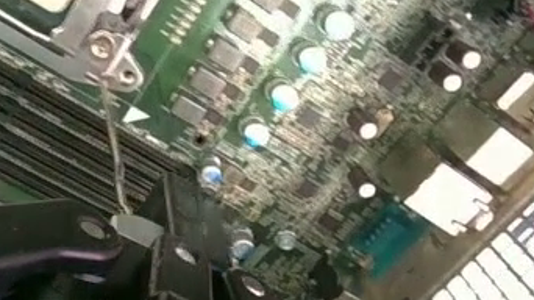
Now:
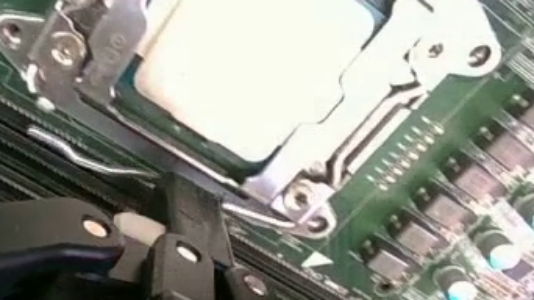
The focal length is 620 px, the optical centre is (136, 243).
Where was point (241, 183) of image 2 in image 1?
[50, 36]
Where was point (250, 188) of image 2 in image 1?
[58, 41]
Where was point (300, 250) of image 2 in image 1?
[118, 106]
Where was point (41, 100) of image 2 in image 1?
out of view
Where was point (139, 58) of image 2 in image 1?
out of view
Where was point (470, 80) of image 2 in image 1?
out of view
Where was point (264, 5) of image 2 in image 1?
out of view
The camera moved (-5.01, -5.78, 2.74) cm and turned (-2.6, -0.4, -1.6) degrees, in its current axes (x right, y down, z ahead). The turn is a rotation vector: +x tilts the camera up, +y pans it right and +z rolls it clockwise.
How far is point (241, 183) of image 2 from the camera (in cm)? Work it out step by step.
Match in image 1: (50, 36)
Lens distortion: small
Without the rotation = (50, 36) rotated by (2.6, 0.4, 1.6) degrees = (59, 2)
Parallax in x = 59 − 241 = -182 px
Pixels from centre = 59 − 136 = -77 px
Depth = (focal length × move right − pixels from centre × move ahead) / parallax = (620 × (-5.01) − (-77) × 2.74) / (-182) = (-3106.2 − (-210.98)) / (-182) = -2895.22 / (-182) = 15.9 cm
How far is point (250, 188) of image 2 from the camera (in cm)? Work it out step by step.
Match in image 1: (58, 41)
Lens distortion: small
Without the rotation = (58, 41) rotated by (2.6, 0.4, 1.6) degrees = (67, 7)
Parallax in x = 67 − 250 = -183 px
Pixels from centre = 67 − 136 = -69 px
Depth = (focal length × move right − pixels from centre × move ahead) / parallax = (620 × (-5.01) − (-69) × 2.74) / (-183) = (-3106.2 − (-189.06)) / (-183) = -2917.14 / (-183) = 15.9 cm
